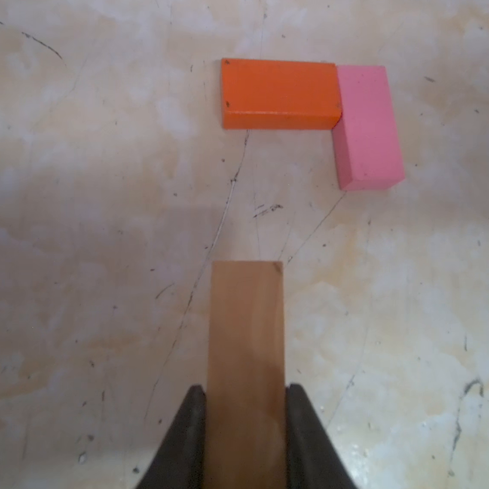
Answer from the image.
camera to the light pink block at pixel (366, 138) distance pls
(Unit: mm)
Answer:
~147 mm
Please report the distance between the lens and the orange block at pixel (274, 93). (Unit: mm)
Answer:
~144 mm
